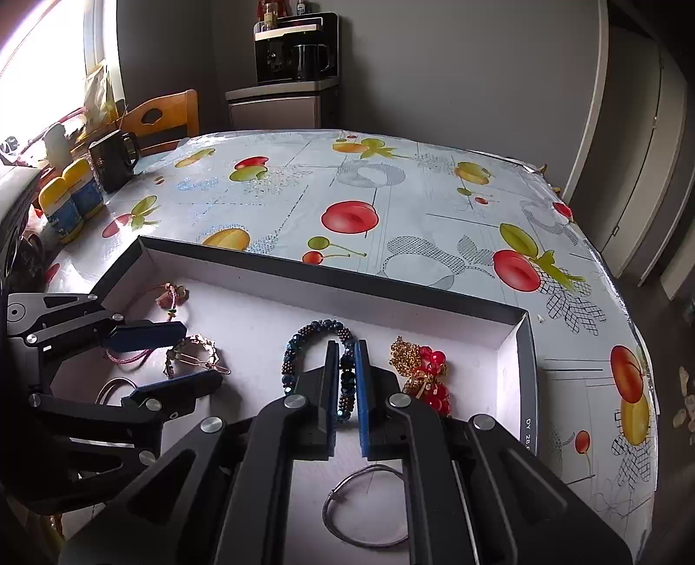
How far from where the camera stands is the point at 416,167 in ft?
1.118

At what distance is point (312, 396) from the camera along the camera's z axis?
0.080 m

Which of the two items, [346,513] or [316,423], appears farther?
[346,513]

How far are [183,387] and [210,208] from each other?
9.08 inches

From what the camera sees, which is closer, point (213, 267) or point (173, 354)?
point (173, 354)

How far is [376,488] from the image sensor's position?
102mm

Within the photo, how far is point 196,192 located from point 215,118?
1209mm

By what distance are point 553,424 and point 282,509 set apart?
0.553ft

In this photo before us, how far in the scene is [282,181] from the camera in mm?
309

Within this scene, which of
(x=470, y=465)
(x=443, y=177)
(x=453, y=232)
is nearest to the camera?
(x=470, y=465)

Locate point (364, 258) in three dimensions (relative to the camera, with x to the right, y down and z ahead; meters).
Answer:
(0.016, -0.022, 0.213)

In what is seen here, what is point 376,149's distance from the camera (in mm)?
387

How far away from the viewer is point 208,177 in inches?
13.30

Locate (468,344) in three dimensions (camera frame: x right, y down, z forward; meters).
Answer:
(0.078, 0.037, 0.152)

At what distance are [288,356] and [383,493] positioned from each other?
92mm

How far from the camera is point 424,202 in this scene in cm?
27.5

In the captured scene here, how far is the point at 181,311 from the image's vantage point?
0.173m
